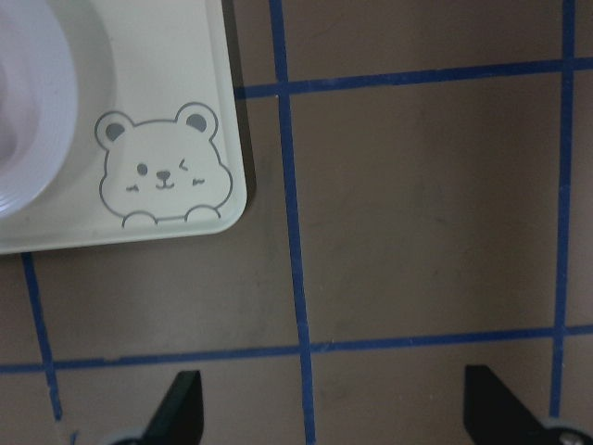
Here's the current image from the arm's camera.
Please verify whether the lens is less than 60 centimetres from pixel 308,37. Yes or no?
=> yes
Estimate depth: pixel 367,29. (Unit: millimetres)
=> Close to 347 millimetres.
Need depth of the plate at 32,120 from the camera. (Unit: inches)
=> Its depth is about 14.2 inches.
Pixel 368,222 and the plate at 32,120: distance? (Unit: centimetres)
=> Approximately 29.9 centimetres.
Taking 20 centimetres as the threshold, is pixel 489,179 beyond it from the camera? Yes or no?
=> yes
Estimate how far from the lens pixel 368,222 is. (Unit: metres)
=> Close to 0.378 metres.
